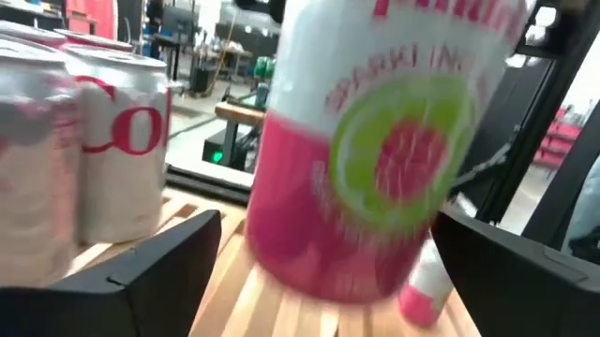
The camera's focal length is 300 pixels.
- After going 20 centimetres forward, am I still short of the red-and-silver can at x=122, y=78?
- No
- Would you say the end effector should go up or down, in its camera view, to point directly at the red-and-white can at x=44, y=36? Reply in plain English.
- The gripper should go up.
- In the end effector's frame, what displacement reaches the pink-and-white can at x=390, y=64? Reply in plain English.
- The fingertips need to go 0.9 centimetres right, 5.5 centimetres up and 2.6 centimetres back.
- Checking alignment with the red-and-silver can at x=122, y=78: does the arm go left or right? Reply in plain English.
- The answer is left.
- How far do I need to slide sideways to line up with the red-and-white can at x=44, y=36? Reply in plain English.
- Roughly 16.5 centimetres left for the red-and-white can at x=44, y=36.
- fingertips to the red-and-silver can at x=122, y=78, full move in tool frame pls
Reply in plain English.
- The fingertips will meet the red-and-silver can at x=122, y=78 after a gripper-frame move of 11.0 centimetres left, 4.7 centimetres up and 7.7 centimetres forward.
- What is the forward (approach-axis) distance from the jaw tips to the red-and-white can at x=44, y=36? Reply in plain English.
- About 10.1 centimetres along the axis.
